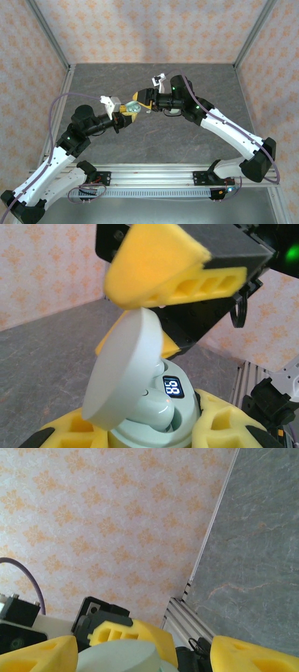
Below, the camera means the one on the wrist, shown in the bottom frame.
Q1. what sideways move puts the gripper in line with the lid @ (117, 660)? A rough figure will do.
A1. left 11 millimetres

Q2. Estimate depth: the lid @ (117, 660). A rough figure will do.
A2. ~87 millimetres

